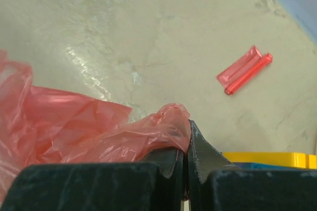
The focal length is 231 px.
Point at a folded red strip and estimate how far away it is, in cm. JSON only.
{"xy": [245, 70], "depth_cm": 43.4}
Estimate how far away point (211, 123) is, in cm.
39.0
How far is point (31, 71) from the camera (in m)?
0.332
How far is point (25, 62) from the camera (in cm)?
33.4
